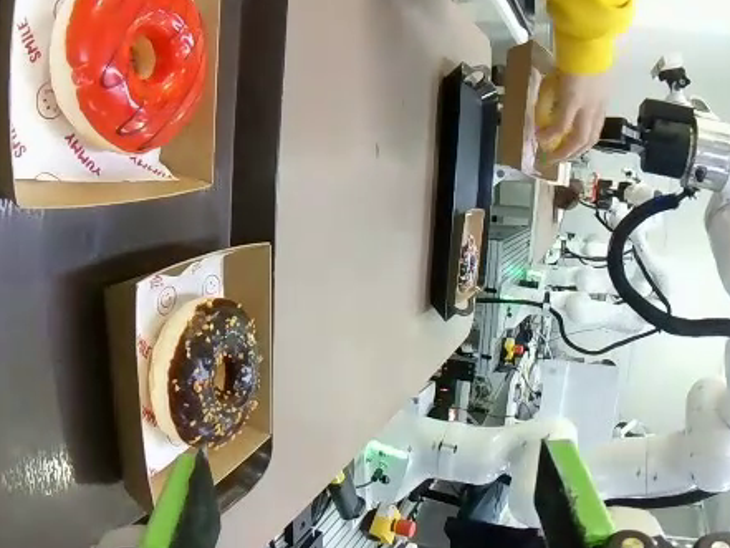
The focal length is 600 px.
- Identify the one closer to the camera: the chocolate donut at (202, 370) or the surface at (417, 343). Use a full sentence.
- For the chocolate donut at (202, 370) versus the surface at (417, 343), closer to the camera is the chocolate donut at (202, 370).
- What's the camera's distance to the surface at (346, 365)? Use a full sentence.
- From where the picture was taken, the surface at (346, 365) is about 62 cm away.
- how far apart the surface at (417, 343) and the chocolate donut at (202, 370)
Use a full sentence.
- The Euclidean distance from the surface at (417, 343) to the chocolate donut at (202, 370) measures 54 cm.
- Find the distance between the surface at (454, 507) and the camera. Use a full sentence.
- The distance between the lens and the surface at (454, 507) is 370 cm.
